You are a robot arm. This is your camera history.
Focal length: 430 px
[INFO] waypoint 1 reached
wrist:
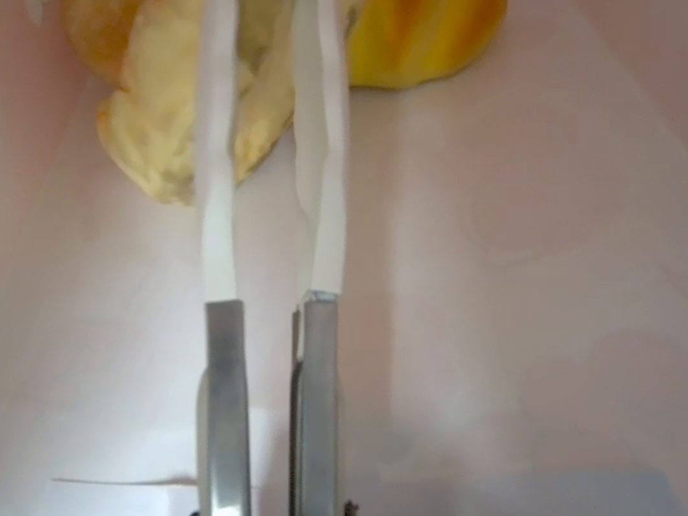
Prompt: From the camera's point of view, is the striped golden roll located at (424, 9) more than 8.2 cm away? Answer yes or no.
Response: yes

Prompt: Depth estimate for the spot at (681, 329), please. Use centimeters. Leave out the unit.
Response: 18

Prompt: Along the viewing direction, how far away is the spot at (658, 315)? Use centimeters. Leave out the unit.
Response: 18

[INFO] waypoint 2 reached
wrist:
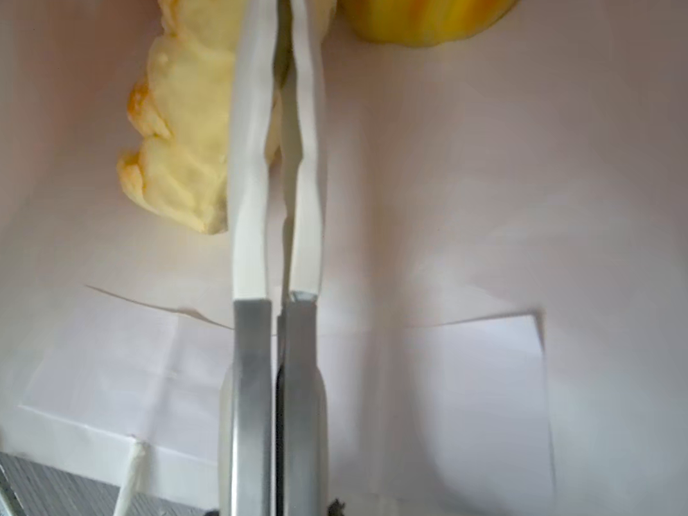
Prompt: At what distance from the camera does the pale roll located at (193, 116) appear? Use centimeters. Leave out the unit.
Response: 13

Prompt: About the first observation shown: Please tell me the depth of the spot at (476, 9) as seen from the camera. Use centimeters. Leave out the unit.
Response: 20

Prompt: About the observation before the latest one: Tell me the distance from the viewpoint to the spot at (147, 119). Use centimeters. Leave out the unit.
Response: 14

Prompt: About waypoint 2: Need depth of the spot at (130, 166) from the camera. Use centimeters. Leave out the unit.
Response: 13

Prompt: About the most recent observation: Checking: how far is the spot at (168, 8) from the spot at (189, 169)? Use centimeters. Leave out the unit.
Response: 4

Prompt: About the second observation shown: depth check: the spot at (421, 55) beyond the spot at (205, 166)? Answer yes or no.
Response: yes

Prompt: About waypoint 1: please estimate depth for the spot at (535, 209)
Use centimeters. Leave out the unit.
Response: 19

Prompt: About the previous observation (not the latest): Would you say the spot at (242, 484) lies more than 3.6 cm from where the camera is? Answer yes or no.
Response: yes

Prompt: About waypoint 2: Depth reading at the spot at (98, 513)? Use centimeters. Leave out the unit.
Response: 21

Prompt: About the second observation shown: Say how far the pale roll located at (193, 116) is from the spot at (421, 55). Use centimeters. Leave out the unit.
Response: 13

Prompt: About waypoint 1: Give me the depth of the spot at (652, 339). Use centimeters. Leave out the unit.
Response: 18

